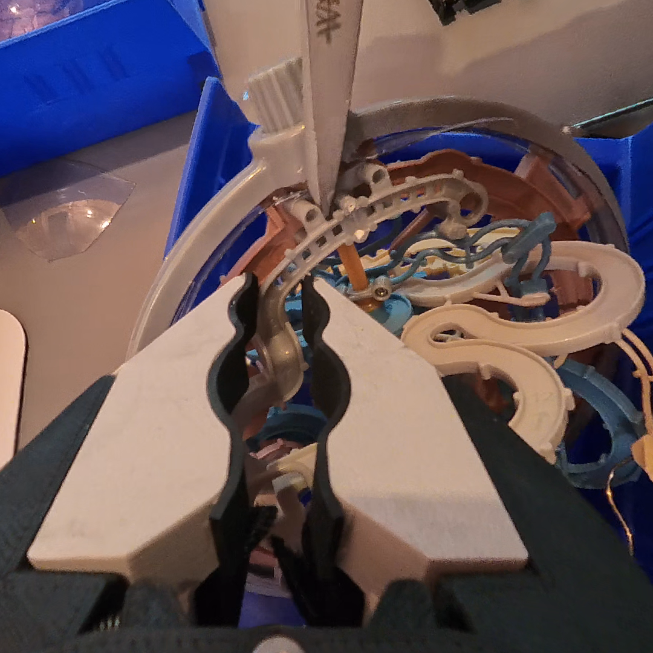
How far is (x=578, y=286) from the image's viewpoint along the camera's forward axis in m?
0.169

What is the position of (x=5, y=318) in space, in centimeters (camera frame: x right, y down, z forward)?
(-21.8, -0.6, 30.9)

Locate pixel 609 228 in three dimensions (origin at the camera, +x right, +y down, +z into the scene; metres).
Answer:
(0.098, -0.035, 0.183)

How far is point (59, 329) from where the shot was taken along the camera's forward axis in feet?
1.012

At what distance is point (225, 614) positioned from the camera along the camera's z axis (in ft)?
0.522

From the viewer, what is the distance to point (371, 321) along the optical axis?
0.369 ft

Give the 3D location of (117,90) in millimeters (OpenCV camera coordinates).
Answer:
(-136, -151, 301)

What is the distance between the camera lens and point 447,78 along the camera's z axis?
337mm

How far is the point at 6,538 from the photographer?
0.062 meters

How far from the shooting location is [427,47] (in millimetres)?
345

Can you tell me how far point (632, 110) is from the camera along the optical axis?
318 millimetres

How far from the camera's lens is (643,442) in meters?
0.161
